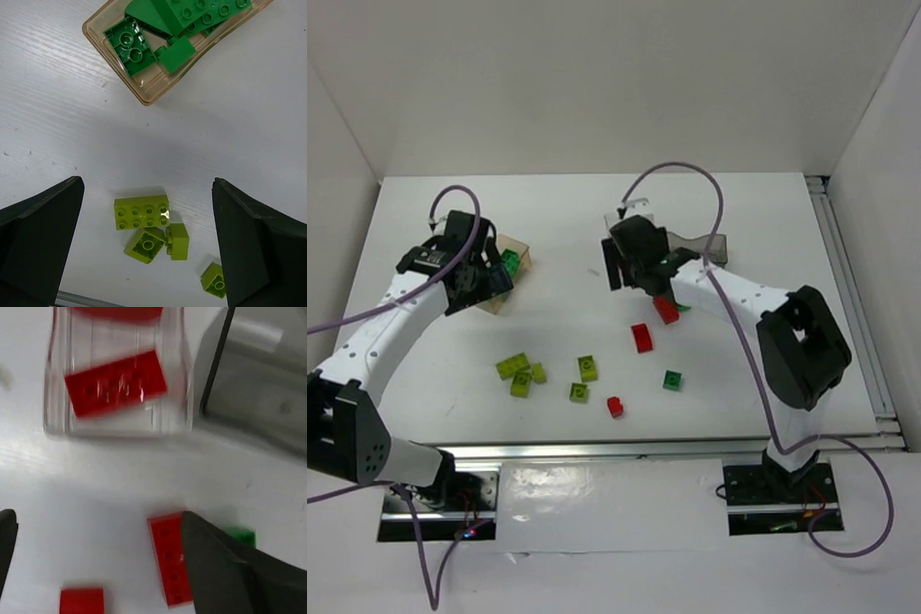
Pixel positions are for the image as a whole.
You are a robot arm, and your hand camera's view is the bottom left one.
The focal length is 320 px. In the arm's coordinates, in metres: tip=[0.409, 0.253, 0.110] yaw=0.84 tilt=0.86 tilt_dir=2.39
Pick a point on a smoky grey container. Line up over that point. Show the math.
Smoky grey container: at (283, 397)
Where the gripper would land: (100, 501)
Error right in the picture ≈ 0.138 m
Error up in the picture ≈ 0.078 m
Picture right, in the arm's axes = (cos(yaw), sin(yaw)) = (cos(0.84), sin(0.84)) = (0.667, 0.745)
Picture up, in the arm's axes = (-sin(yaw), cos(yaw)) = (-0.745, 0.667)
Move = error right × picture right + error up × picture up = 0.138 × (0.667, 0.745) + 0.078 × (-0.745, 0.667) = (0.034, 0.155) m
Goal = tip + move = (0.409, 0.253) + (0.034, 0.155) = (0.443, 0.408) m
Length of the move = √(0.034² + 0.155²) = 0.159 m
Lined up to begin with (within 0.02 m)? 0.159 ≥ 0.02, so no
